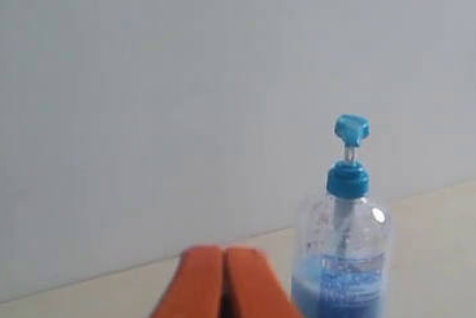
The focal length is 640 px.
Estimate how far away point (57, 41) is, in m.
0.649
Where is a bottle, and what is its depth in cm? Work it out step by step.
Pixel: (345, 230)
Edges: (296, 241), (388, 251)
Size in pixels = √((388 − 296)² + (251 − 241)²) = 93 px
Actual size ≈ 7.8 cm
Depth = focal length × actual size / size in pixels = 640 × 7.8 / 93 = 53.7 cm
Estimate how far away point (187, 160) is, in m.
0.771
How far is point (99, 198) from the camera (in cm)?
73.1
